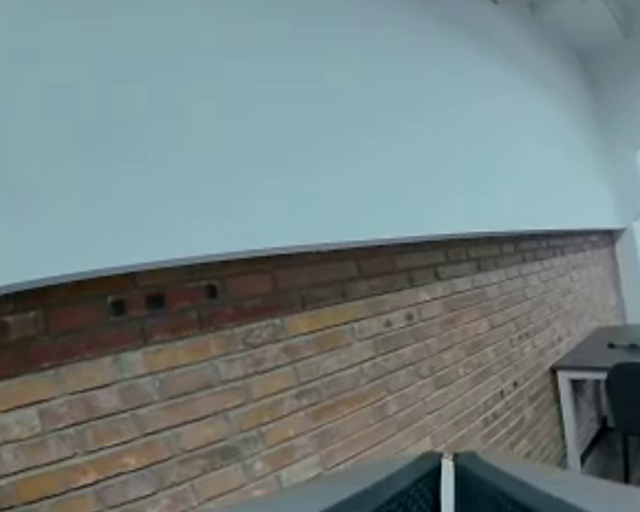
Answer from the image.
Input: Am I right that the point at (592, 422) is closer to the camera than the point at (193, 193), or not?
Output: no
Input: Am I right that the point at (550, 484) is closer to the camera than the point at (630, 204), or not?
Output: yes
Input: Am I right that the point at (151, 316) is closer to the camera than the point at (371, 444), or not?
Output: yes
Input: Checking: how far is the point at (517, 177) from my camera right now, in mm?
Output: That's 1198 mm.
